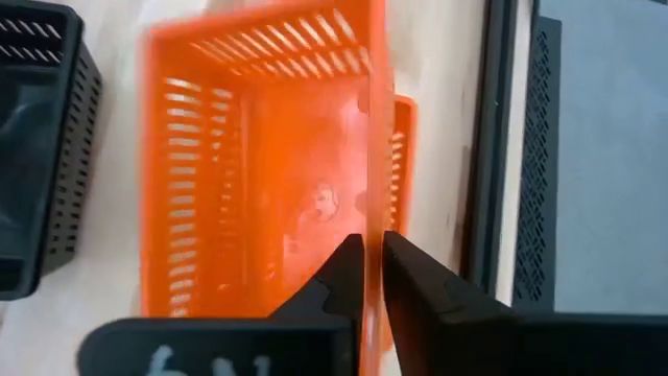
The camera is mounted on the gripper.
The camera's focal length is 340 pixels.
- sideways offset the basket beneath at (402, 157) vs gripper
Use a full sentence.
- The lateral shift required before the jaws line up with the basket beneath at (402, 157) is 3.3 cm to the right.
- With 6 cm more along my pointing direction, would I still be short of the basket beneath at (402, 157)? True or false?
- true
